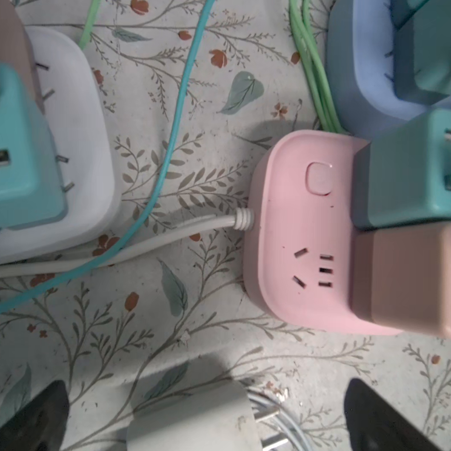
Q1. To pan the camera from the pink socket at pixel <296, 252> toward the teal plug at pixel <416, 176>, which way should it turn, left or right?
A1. Right.

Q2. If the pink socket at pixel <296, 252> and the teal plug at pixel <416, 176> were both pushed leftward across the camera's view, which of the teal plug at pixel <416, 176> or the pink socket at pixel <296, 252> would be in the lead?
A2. The pink socket.

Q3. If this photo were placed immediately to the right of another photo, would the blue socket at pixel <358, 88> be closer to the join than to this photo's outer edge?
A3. No.

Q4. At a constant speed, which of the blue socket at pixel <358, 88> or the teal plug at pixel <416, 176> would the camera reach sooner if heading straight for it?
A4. The teal plug.

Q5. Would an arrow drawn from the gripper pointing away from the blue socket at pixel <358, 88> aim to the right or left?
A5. Left.

